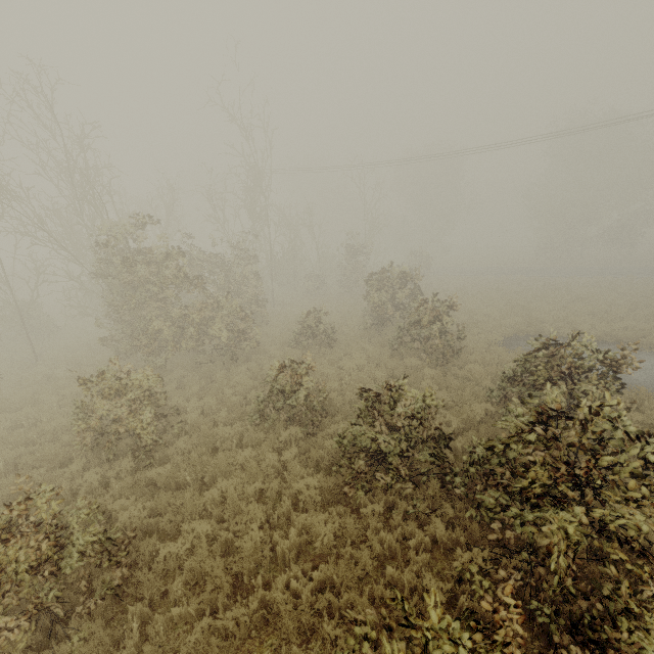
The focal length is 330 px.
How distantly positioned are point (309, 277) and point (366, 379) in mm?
17132

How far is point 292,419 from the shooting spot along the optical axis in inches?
384

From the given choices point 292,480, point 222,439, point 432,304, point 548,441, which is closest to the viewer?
point 548,441

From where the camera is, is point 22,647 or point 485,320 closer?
point 22,647

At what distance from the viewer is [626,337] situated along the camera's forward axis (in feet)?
49.0

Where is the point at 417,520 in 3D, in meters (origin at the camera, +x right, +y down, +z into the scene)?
(1.78, 3.81, 6.43)

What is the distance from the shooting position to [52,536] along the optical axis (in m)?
4.75

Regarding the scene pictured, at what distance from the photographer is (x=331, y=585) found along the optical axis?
5.39m

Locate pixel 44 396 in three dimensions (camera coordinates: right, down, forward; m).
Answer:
(-10.36, 2.57, 11.99)

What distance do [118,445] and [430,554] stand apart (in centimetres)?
784

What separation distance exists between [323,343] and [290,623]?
1178 centimetres

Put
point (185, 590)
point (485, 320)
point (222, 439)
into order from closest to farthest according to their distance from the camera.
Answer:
1. point (185, 590)
2. point (222, 439)
3. point (485, 320)

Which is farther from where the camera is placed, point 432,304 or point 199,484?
point 432,304

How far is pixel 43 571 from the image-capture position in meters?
4.52

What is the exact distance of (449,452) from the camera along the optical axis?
7922 millimetres

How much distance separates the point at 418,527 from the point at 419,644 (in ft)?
11.0

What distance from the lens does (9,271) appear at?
34.9 meters

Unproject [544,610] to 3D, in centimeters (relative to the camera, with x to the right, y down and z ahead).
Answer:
(297, 388, 447)

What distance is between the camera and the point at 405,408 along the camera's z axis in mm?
6055

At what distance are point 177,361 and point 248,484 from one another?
8.17m

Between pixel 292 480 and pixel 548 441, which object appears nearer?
pixel 548 441
